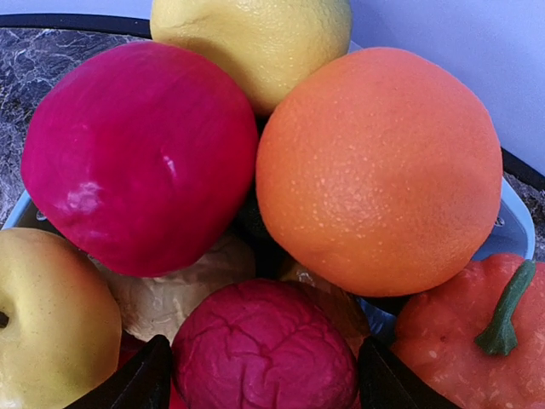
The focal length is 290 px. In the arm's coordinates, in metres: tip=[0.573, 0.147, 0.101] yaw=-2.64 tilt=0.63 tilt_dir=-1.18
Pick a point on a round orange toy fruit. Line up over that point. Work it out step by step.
Round orange toy fruit: at (379, 170)
Going straight down, the gripper lands at: (265, 353)
Offset right in the picture ≈ 0.018 m
Offset up in the picture ≈ 0.050 m
Picture right, in the arm's axes = (cos(yaw), sin(yaw)) = (cos(-2.64), sin(-2.64)) = (-0.877, -0.481)
Picture up, in the arm's axes = (-sin(yaw), cos(yaw)) = (0.481, -0.877)
Move = offset right * picture right + offset up * picture up = 0.018 * (-0.877, -0.481) + 0.050 * (0.481, -0.877) = (0.008, -0.053) m
Target = tip + move = (0.573, 0.147) + (0.008, -0.053) = (0.581, 0.094) m
Length of the move = sqrt(0.008^2 + (-0.053)^2) = 0.054 m
Lined up already (within 0.02 m)? 0.054 >= 0.02, so no
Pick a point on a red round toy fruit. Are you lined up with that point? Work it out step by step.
Red round toy fruit: at (139, 165)
Going straight down, the gripper lands at: (265, 353)
Offset right in the picture ≈ -0.032 m
Offset up in the picture ≈ 0.054 m
Picture right, in the arm's axes = (cos(yaw), sin(yaw)) = (cos(-2.64), sin(-2.64)) = (-0.877, -0.481)
Picture up, in the arm's axes = (-sin(yaw), cos(yaw)) = (0.481, -0.877)
Move = offset right * picture right + offset up * picture up = -0.032 * (-0.877, -0.481) + 0.054 * (0.481, -0.877) = (0.054, -0.032) m
Target = tip + move = (0.573, 0.147) + (0.054, -0.032) = (0.627, 0.115) m
Length of the move = sqrt(0.054^2 + (-0.032)^2) = 0.063 m
Lined up (within 0.02 m)? 0.063 >= 0.02, so no
